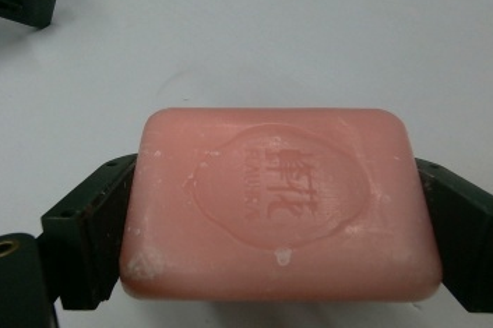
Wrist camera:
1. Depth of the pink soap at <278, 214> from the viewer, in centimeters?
7 cm
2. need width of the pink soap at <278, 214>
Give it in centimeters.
5 cm
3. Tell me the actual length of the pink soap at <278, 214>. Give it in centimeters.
7 cm
